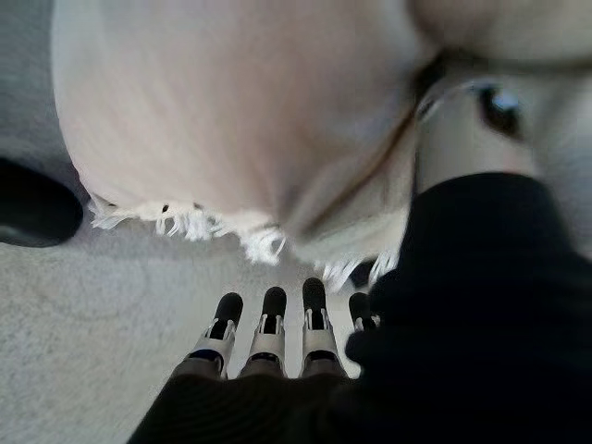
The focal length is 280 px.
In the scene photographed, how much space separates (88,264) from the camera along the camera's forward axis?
253mm

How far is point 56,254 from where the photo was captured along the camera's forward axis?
0.246 meters

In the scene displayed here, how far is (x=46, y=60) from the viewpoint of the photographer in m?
0.228

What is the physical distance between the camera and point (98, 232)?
254mm

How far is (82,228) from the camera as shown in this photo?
250mm

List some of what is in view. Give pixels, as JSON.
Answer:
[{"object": "cushion", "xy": [241, 111]}]
